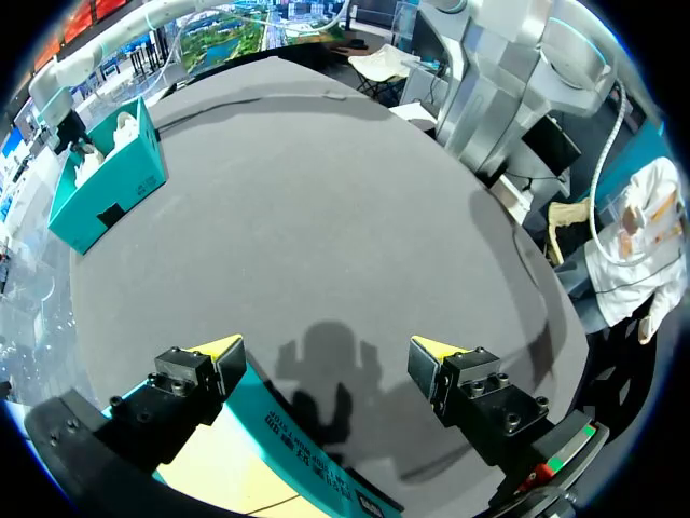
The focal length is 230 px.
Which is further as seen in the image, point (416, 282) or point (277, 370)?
point (416, 282)

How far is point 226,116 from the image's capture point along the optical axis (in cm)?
48.2

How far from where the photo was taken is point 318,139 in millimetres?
455

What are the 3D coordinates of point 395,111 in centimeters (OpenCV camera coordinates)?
(28.3, -72.5, 93.5)

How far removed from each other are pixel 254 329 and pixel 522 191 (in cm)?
125.9

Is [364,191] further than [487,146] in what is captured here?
No

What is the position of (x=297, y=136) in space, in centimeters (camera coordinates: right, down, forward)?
(-9.1, -27.3, 45.5)

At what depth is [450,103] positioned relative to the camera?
662mm

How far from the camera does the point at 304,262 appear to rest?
336 mm

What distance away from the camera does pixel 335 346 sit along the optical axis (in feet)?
0.954

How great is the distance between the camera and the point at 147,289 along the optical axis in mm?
284

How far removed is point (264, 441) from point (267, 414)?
0.057m

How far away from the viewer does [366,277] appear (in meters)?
0.336

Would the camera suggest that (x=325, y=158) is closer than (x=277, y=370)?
No

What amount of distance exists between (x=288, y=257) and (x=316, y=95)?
1.725 feet

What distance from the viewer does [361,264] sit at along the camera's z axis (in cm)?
34.4

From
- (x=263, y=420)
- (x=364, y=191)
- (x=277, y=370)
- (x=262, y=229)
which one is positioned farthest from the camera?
(x=364, y=191)

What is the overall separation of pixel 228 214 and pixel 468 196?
0.489 metres

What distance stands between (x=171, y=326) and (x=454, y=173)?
638 mm

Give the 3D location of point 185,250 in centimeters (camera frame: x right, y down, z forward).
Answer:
(-25.4, -1.3, 32.1)

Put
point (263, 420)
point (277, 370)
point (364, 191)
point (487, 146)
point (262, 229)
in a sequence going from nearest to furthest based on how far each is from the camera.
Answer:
point (263, 420) → point (277, 370) → point (262, 229) → point (364, 191) → point (487, 146)

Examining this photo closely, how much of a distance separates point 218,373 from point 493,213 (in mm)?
555

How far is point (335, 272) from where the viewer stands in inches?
13.18
